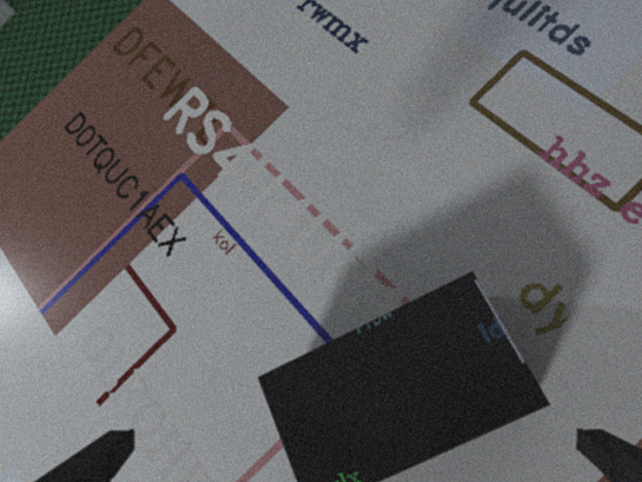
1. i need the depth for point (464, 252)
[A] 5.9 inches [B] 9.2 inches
[B]
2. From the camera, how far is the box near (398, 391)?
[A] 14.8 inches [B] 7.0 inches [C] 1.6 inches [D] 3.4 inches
[B]
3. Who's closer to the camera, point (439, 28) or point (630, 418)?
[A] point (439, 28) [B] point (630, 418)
[B]
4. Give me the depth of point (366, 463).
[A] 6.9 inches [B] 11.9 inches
[A]
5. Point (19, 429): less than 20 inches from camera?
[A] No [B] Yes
[B]
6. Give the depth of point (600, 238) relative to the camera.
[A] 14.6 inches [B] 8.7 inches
[B]
